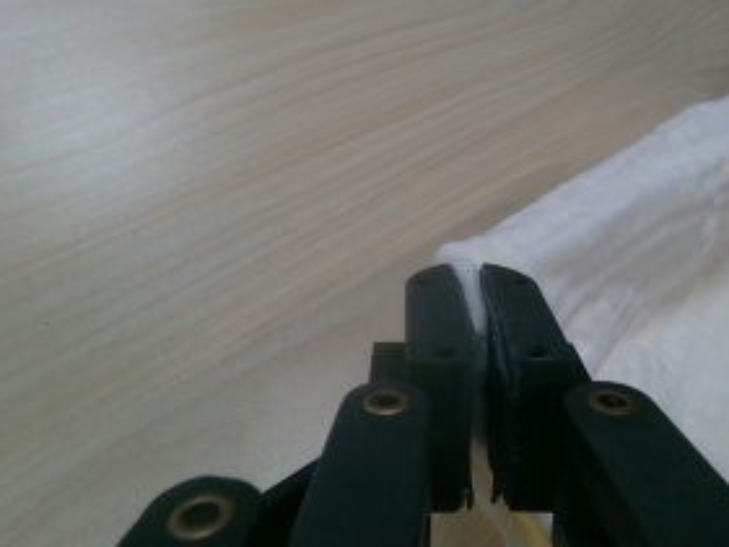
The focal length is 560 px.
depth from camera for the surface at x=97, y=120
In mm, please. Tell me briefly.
Roughly 198 mm.

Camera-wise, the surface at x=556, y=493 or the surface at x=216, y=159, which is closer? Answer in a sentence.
The surface at x=556, y=493 is closer.

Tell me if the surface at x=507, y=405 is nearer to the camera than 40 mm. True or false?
False.

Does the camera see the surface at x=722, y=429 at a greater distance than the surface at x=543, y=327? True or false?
True.

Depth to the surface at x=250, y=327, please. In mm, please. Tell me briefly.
Around 153 mm.

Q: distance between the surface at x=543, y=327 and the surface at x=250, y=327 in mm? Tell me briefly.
roughly 92 mm

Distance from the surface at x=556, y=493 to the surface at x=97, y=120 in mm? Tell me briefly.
approx 189 mm

